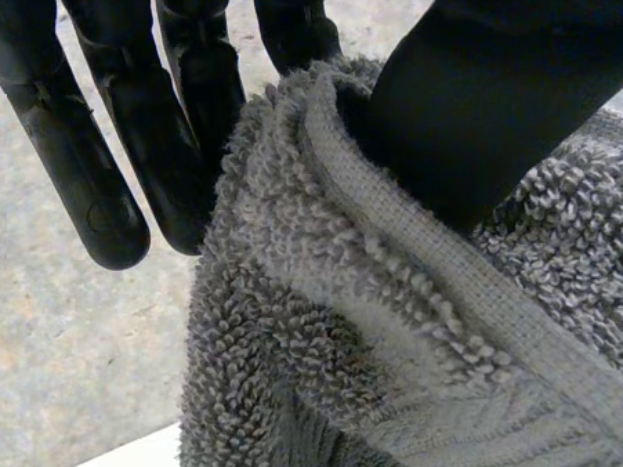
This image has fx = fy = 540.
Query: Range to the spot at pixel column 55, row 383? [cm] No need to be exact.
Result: 58
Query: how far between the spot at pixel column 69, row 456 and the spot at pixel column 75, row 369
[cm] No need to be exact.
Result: 10
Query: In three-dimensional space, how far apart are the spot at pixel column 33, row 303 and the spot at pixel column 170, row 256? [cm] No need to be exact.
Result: 16
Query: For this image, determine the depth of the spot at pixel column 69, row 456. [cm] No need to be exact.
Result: 59
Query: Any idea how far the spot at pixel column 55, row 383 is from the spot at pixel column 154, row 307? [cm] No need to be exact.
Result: 14
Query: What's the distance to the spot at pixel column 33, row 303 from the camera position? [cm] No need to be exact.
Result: 58
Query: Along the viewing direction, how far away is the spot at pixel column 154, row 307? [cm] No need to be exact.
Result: 63
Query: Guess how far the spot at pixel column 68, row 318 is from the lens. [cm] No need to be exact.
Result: 59
